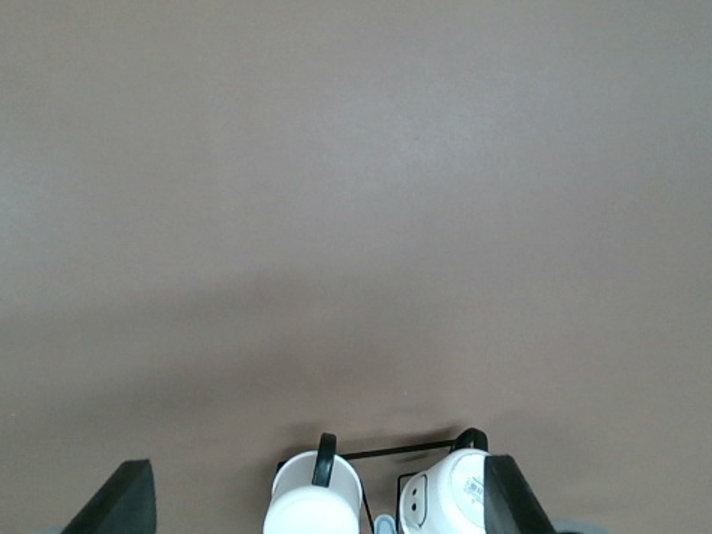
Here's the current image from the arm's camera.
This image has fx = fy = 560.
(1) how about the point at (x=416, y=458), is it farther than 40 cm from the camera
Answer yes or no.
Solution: Yes
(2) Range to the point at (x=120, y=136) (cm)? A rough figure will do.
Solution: 60
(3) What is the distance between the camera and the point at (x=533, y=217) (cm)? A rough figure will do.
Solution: 62
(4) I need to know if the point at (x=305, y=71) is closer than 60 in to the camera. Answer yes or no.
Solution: Yes
